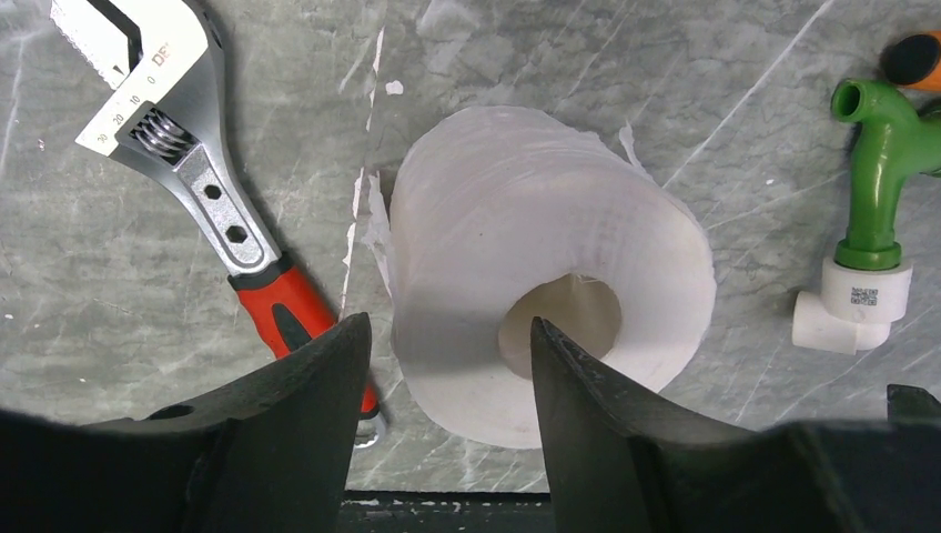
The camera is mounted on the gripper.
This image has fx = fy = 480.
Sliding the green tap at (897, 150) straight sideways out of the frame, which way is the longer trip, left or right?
left
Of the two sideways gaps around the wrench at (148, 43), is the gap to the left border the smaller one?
yes
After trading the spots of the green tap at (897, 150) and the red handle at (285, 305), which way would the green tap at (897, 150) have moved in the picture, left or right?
left
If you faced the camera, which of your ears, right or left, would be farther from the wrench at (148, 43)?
left
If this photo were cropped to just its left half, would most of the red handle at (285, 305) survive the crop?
yes
